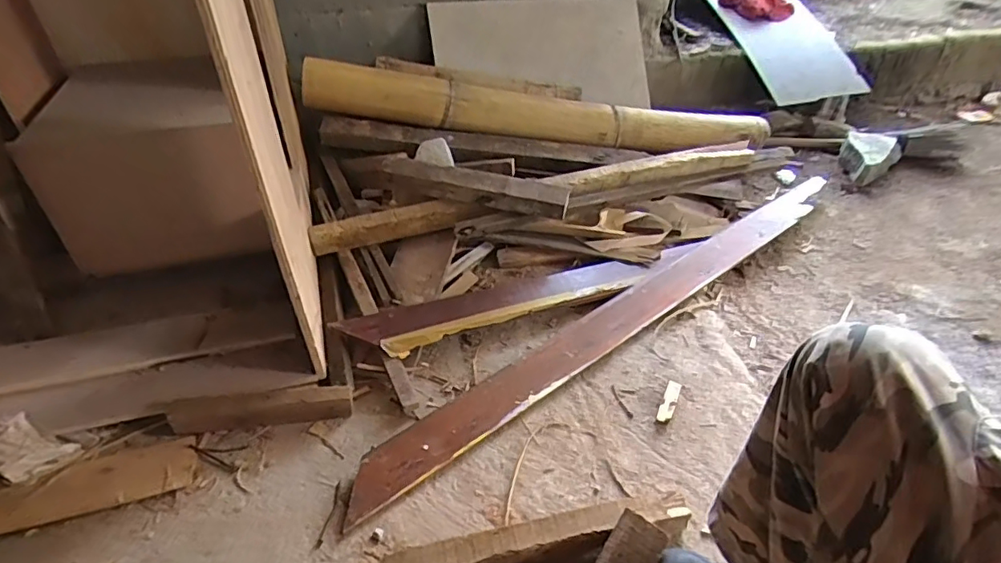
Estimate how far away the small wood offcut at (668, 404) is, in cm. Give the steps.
Edges: (675, 381), (661, 423)
Real size ≈ 7.8 cm
Apparent size = √((675 - 661)² + (423 - 381)²) = 44 px
Focal length ≈ 550 px
Depth = focal length × real size / apparent size = 550 × 7.8 / 44 = 97.5 cm
